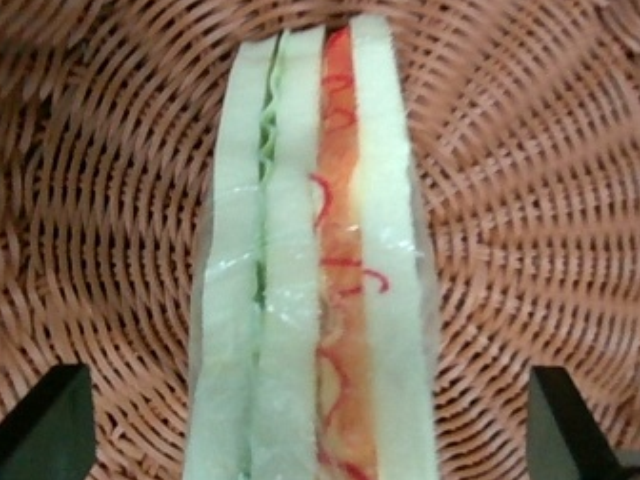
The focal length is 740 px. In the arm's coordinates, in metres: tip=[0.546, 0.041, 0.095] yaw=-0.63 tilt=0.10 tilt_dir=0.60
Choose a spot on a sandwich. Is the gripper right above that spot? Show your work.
Sandwich: pixel (319, 282)
Where the gripper would land: (316, 375)
Error right in the picture ≈ 0.000 m
Error up in the picture ≈ 0.021 m
Picture right, in the arm's axes = (cos(yaw), sin(yaw)) = (cos(-0.63), sin(-0.63)) = (0.808, -0.589)
Picture up, in the arm's axes = (-sin(yaw), cos(yaw)) = (0.589, 0.808)
Move = error right × picture right + error up × picture up = 0.000 × (0.808, -0.589) + 0.021 × (0.589, 0.808) = (0.012, 0.017) m
Goal = tip + move = (0.546, 0.041) + (0.012, 0.017) = (0.558, 0.058) m
Length of the move = √(0.012² + 0.017²) = 0.021 m
Lined up (within 0.02 m)? 0.021 ≥ 0.02, so no
